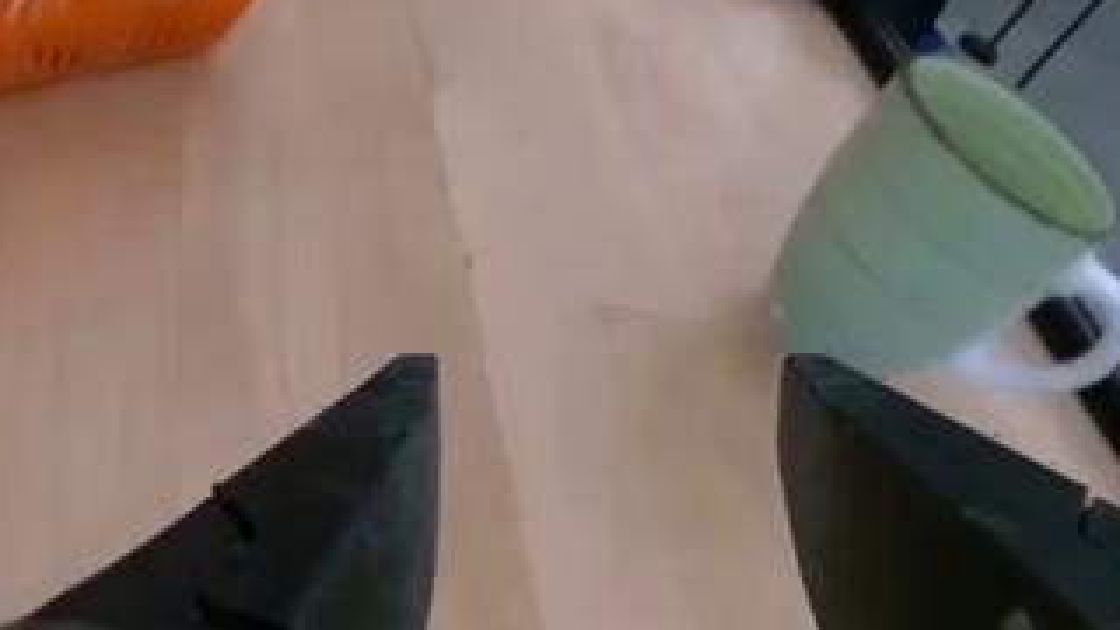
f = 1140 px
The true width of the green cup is 9.5 cm.
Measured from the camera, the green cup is 35.6 cm away.
